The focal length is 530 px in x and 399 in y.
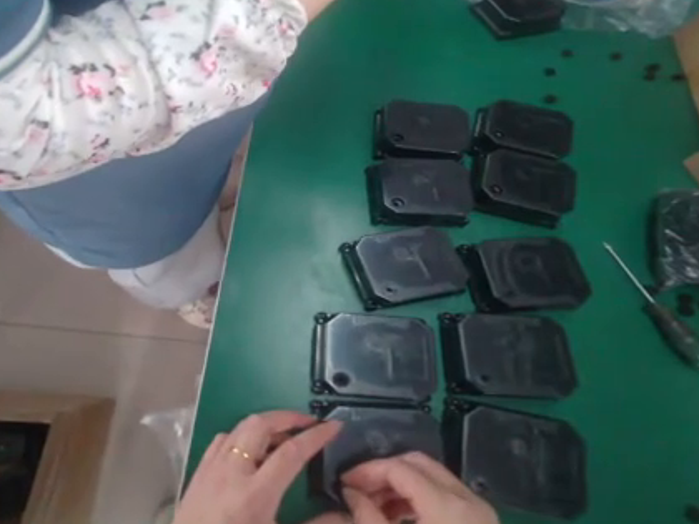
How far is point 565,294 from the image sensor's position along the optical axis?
523 millimetres

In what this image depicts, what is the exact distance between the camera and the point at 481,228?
1.823ft

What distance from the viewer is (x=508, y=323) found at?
49.2 centimetres

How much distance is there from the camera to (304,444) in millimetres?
399

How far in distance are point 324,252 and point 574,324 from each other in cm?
22.5

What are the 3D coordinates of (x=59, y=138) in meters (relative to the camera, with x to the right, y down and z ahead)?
(-0.107, -0.059, 0.175)

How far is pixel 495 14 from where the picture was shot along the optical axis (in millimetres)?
655

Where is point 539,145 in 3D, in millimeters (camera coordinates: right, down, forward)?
(196, -163, 570)

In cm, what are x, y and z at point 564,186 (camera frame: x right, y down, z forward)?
(20.6, -10.1, 54.9)

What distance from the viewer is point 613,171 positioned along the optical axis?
625 mm

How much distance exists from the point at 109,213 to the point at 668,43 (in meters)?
0.779

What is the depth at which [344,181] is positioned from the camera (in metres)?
0.543

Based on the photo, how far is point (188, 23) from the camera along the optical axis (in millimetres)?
178

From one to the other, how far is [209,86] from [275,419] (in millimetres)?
326

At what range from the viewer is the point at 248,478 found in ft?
1.257

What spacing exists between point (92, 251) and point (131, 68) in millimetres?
340
